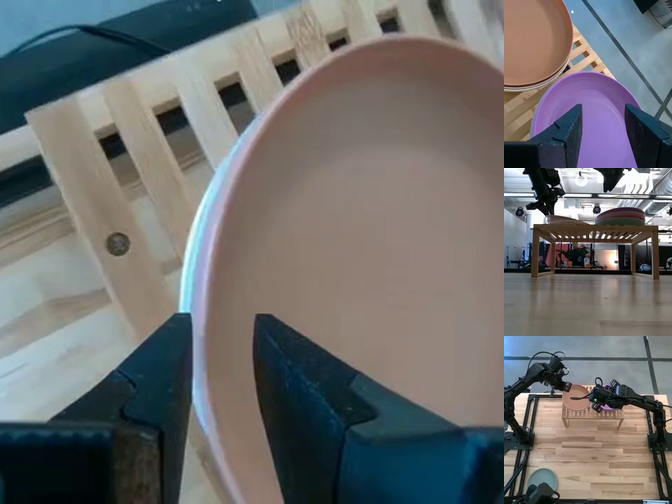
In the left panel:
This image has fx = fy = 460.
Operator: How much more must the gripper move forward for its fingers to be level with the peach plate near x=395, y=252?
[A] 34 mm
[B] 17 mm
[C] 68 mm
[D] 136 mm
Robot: [C]
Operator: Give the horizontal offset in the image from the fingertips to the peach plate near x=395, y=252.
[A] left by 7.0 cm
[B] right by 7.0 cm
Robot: [B]
